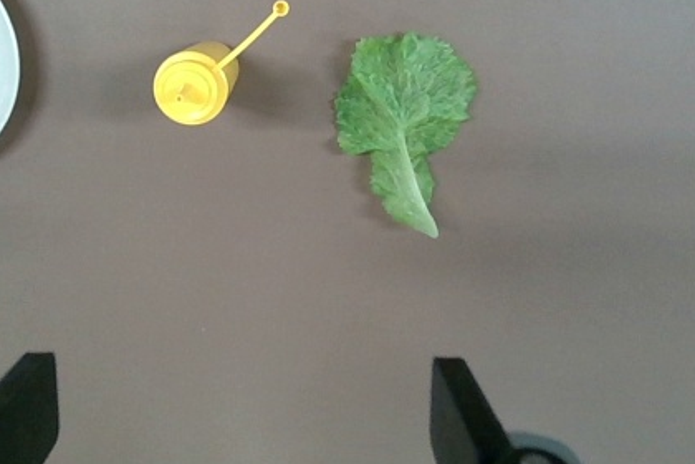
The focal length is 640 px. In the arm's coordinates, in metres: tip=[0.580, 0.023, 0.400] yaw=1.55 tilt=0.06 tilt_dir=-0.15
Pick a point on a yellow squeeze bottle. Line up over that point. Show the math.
Yellow squeeze bottle: at (194, 82)
Going straight down, the gripper lands at: (278, 126)
Error right in the picture ≈ -0.049 m
Error up in the picture ≈ 0.053 m
Picture right, in the arm's axes = (cos(yaw), sin(yaw)) = (cos(1.55), sin(1.55)) = (0.021, 1.000)
Picture up, in the arm's axes = (-sin(yaw), cos(yaw)) = (-1.000, 0.021)
Move = error right * picture right + error up * picture up = -0.049 * (0.021, 1.000) + 0.053 * (-1.000, 0.021) = (-0.054, -0.048) m
New position = tip + move = (0.580, 0.023) + (-0.054, -0.048) = (0.526, -0.025) m
Length of the move = sqrt((-0.054)^2 + (-0.048)^2) = 0.072 m
Lined up already (within 0.02 m)? 0.072 >= 0.02, so no
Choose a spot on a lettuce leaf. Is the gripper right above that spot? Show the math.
Lettuce leaf: at (407, 93)
Going straight down, the gripper lands at: (278, 126)
Error right in the picture ≈ 0.108 m
Error up in the picture ≈ 0.030 m
Picture right, in the arm's axes = (cos(yaw), sin(yaw)) = (cos(1.55), sin(1.55)) = (0.021, 1.000)
Picture up, in the arm's axes = (-sin(yaw), cos(yaw)) = (-1.000, 0.021)
Move = error right * picture right + error up * picture up = 0.108 * (0.021, 1.000) + 0.030 * (-1.000, 0.021) = (-0.028, 0.109) m
New position = tip + move = (0.580, 0.023) + (-0.028, 0.109) = (0.552, 0.132) m
Length of the move = sqrt((-0.028)^2 + 0.109^2) = 0.113 m
Lined up (within 0.02 m)? 0.113 >= 0.02, so no
